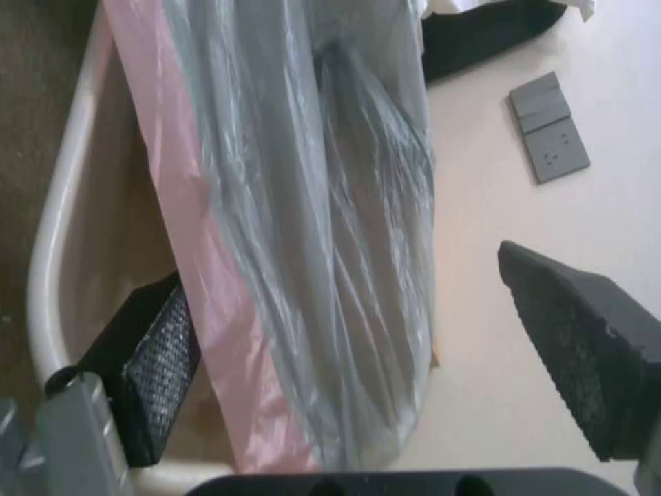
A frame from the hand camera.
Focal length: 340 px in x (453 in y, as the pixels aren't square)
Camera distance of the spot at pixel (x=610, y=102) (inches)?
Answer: Around 24.5 inches.
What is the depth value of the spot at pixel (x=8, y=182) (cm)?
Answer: Around 42.8 centimeters.
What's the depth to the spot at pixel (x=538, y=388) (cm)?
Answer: Around 53.5 centimeters.
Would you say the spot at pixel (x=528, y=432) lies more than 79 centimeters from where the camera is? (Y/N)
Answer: N.
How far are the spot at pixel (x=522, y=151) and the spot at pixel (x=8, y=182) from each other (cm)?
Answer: Around 83.3 centimeters.
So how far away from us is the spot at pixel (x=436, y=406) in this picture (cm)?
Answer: Around 58.3 centimeters.
